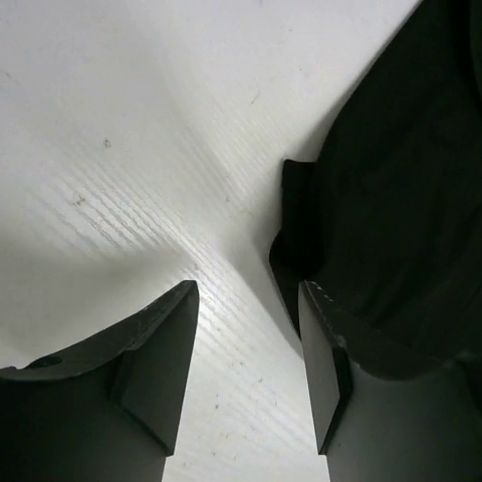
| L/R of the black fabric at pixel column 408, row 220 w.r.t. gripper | Right. |
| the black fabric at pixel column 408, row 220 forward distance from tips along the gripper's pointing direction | 0.116 m. |
